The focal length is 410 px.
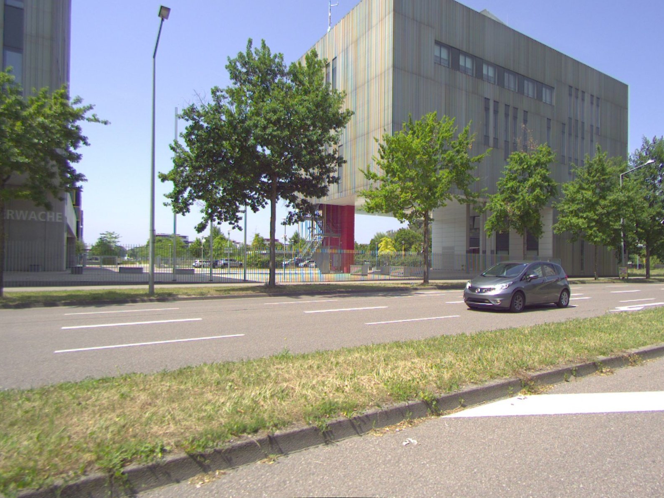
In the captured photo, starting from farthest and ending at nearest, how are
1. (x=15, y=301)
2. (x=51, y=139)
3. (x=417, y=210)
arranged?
(x=417, y=210) → (x=51, y=139) → (x=15, y=301)

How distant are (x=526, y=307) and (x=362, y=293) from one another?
690cm

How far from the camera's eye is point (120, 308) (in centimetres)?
1191

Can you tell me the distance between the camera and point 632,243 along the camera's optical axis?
41.4 metres

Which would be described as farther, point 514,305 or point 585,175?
point 585,175

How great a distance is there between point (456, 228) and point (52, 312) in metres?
49.6

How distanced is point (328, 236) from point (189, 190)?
28837mm

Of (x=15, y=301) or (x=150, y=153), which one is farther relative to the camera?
(x=150, y=153)

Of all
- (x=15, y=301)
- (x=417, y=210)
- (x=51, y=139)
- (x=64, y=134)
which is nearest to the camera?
(x=15, y=301)

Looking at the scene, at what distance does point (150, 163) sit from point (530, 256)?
37279 mm

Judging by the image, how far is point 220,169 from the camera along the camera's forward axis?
17411 millimetres

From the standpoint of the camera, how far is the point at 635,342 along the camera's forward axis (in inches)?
245

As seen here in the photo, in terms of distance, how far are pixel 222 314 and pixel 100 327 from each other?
2.82 metres

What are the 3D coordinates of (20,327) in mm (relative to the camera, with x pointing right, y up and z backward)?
(-6429, -1562, -8525)

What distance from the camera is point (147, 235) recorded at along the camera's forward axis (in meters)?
16.8

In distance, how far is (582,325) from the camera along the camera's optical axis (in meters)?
7.28

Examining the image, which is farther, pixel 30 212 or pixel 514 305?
pixel 30 212

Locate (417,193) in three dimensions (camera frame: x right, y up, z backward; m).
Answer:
(4.60, 2.87, -21.96)

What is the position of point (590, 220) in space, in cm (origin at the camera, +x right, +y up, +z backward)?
(2158, 224, -3371)

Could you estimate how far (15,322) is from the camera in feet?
30.2

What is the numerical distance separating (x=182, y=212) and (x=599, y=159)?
33.0 m

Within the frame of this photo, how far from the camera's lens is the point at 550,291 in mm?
12892

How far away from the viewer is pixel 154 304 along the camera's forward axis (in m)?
13.3
